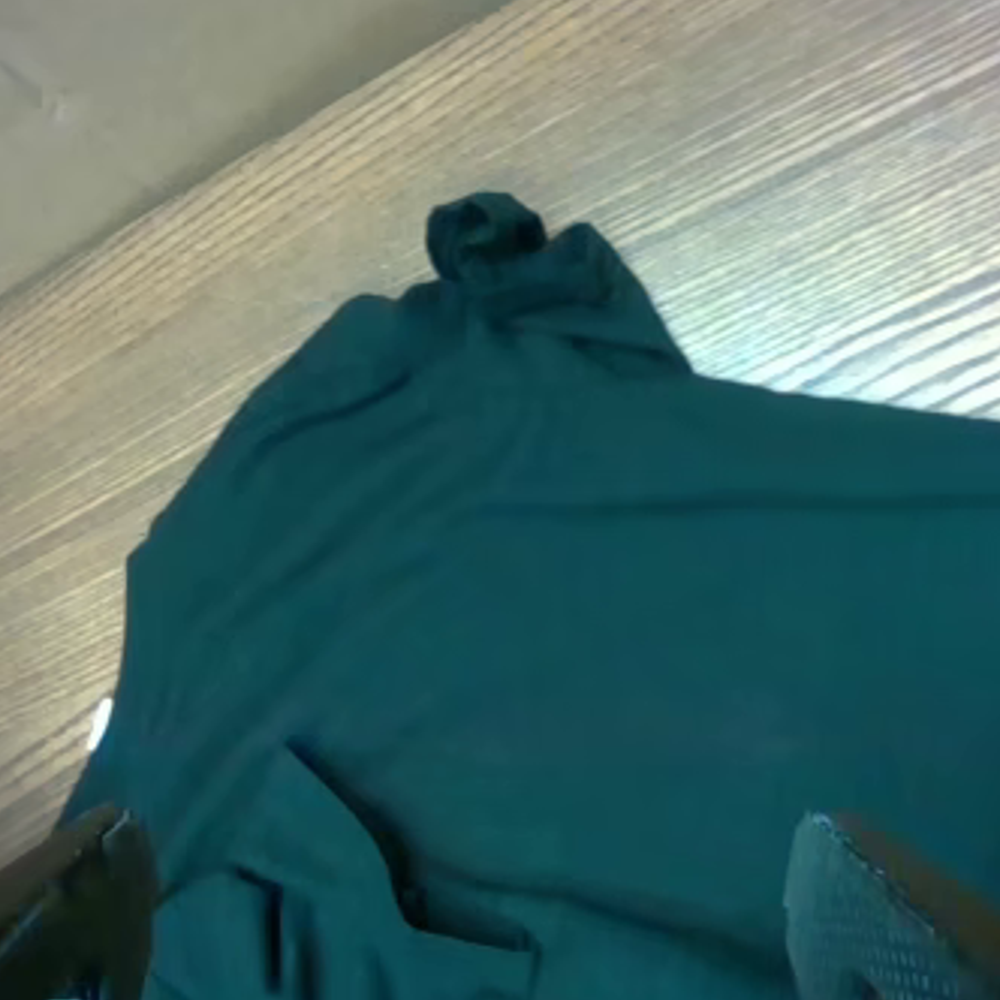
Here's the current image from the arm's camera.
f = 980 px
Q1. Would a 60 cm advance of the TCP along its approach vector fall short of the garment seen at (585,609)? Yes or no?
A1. no

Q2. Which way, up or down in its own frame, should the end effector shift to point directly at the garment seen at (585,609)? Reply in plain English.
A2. The gripper should go down.

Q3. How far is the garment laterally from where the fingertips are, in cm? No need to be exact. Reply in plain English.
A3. Approximately 5 cm right.

